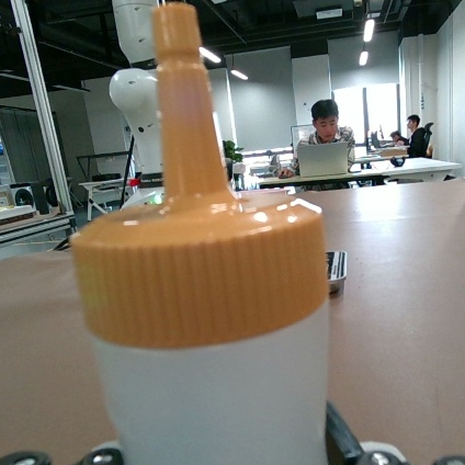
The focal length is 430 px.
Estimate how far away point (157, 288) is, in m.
0.08
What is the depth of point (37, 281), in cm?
69.3
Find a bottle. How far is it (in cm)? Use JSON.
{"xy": [203, 284], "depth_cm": 7.9}
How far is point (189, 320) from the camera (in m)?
0.08
